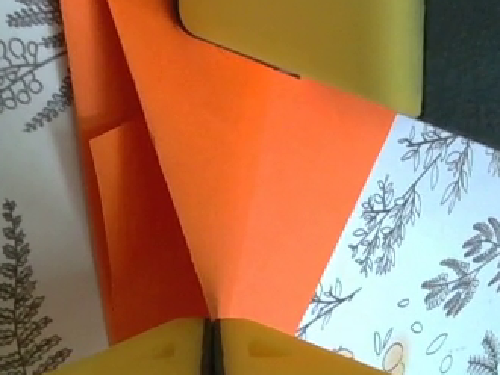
what sideways move puts the gripper in line with the part-folded orange paper seen at (229, 165)?
Answer: right 0.003 meters
How far must the end effector move forward until its tips are level with the part-folded orange paper seen at (229, 165)?
Answer: 0.022 meters
